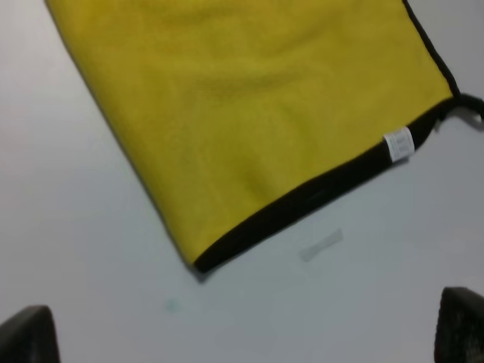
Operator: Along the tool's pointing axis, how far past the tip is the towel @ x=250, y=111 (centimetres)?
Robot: The towel @ x=250, y=111 is 25.3 cm ahead.
